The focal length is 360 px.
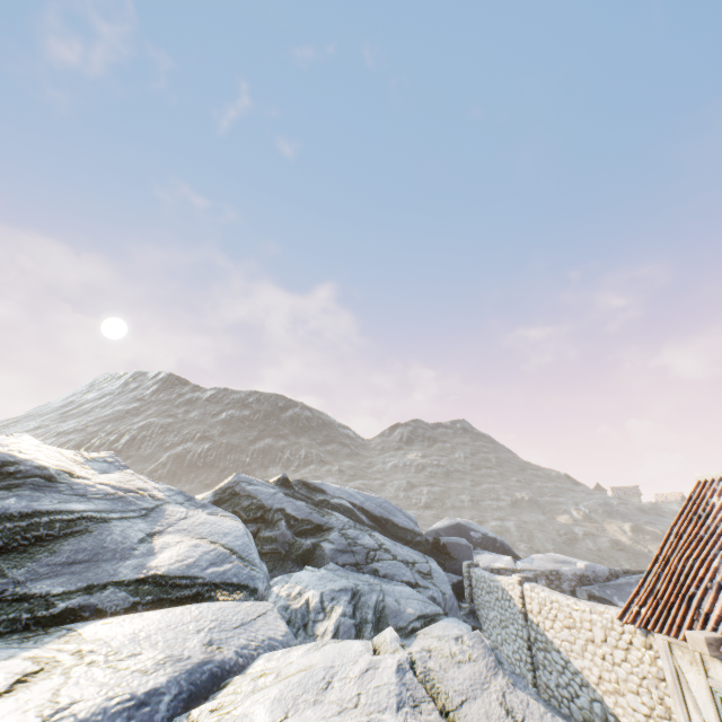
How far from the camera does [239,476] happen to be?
1836cm

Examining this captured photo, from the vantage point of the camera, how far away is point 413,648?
4277 millimetres

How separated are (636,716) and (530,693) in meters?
7.34

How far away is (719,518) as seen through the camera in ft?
25.3

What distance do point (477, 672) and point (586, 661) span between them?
8.76 meters

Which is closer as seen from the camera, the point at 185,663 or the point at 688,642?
the point at 185,663

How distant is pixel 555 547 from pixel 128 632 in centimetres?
5781

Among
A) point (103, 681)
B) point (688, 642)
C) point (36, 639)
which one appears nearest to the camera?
point (103, 681)

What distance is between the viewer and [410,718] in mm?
3146

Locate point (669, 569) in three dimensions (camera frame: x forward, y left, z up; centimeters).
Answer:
(779, -665, -449)

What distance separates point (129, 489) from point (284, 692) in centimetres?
967

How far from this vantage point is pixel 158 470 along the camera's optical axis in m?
73.8

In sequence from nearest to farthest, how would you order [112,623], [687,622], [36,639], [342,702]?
[342,702], [36,639], [112,623], [687,622]

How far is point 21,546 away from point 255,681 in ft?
20.3

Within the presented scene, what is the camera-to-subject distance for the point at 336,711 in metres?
3.25

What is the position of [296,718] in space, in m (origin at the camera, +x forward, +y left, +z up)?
(3.21, 0.58, -3.18)

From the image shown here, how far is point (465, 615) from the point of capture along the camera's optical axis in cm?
1711

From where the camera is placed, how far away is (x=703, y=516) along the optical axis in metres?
8.09

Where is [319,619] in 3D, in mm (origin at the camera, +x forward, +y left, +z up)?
(9344, 1066, -6701)

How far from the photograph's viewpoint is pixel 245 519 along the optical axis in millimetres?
16875

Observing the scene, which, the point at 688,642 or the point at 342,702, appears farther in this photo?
the point at 688,642

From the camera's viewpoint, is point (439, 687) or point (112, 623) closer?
point (439, 687)

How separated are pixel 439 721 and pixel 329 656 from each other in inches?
59.7
